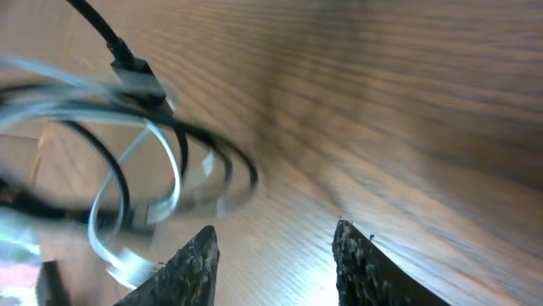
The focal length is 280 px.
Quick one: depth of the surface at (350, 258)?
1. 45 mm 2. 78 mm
2
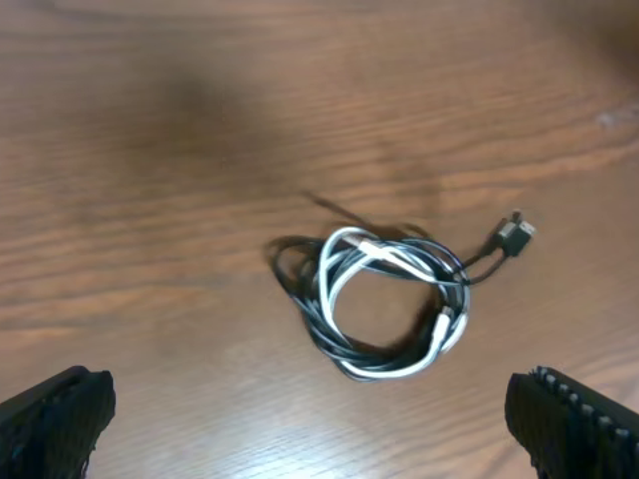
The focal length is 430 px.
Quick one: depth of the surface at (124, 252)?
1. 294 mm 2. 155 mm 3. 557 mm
1
